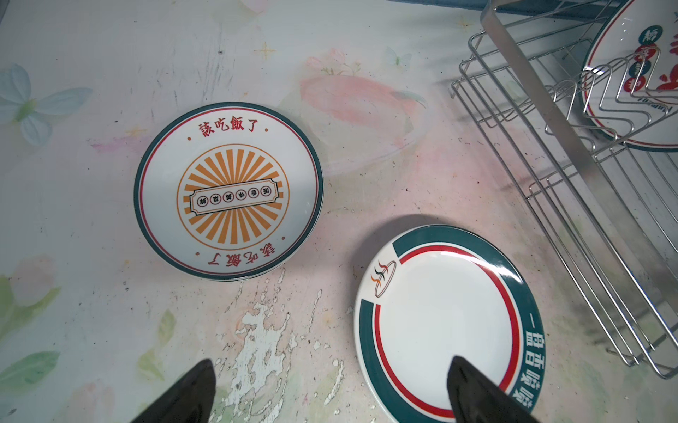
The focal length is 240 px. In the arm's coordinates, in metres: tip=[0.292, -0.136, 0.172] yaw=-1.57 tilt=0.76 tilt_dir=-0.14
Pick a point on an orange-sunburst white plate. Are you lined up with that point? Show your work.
Orange-sunburst white plate: pixel (229, 181)
Going straight down, the gripper lands at: (307, 330)
Offset right in the image ≈ -0.087 m
Offset up in the image ≈ 0.142 m
Image right, in the arm's axes = (cos(yaw), sin(yaw)) = (cos(-1.57), sin(-1.57)) = (0.001, -1.000)
Image up, in the arm's axes = (-sin(yaw), cos(yaw)) = (1.000, 0.001)
Move = offset right × image right + offset up × image up = -0.087 × (0.001, -1.000) + 0.142 × (1.000, 0.001) = (0.142, 0.087) m
Goal = tip + move = (0.292, -0.136) + (0.142, 0.087) = (0.434, -0.049) m
Distance to move = √(0.142² + 0.087²) = 0.167 m
Lined up (within 0.02 m)? 0.167 ≥ 0.02, so no
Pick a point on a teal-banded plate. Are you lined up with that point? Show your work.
Teal-banded plate: pixel (446, 300)
Going straight down, the gripper lands at: (307, 330)
Offset right in the image ≈ 0.157 m
Offset up in the image ≈ 0.027 m
Image right, in the arm's axes = (cos(yaw), sin(yaw)) = (cos(-1.57), sin(-1.57)) = (0.001, -1.000)
Image up, in the arm's axes = (-sin(yaw), cos(yaw)) = (1.000, 0.001)
Move = offset right × image right + offset up × image up = 0.157 × (0.001, -1.000) + 0.027 × (1.000, 0.001) = (0.027, -0.157) m
Goal = tip + move = (0.292, -0.136) + (0.027, -0.157) = (0.319, -0.293) m
Distance to move = √(0.027² + (-0.157)²) = 0.159 m
Lined up (within 0.02 m)? 0.159 ≥ 0.02, so no
